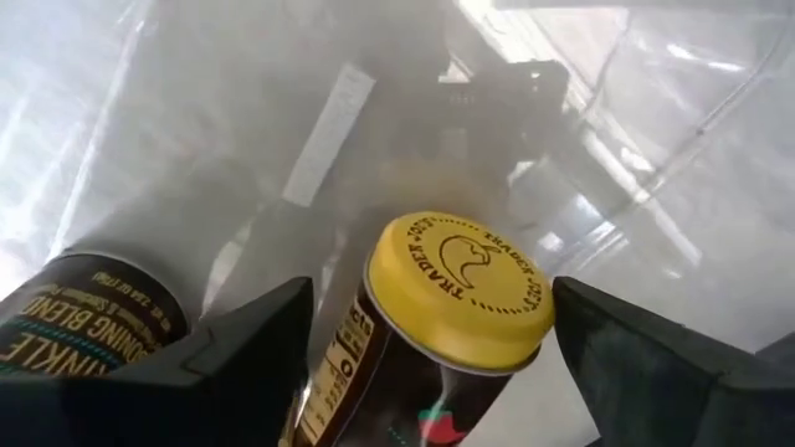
<question>Are the fingertips left or right of the dark-labelled jar at pixel 87,323 from this viewpoint? Return JSON.</question>
<answer>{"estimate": "right"}</answer>
<question>Which direction, right or left, would a robot push the yellow lid at pixel 460,292 to get it to the dark-labelled jar at pixel 87,323? Return JSON.</question>
<answer>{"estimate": "left"}</answer>
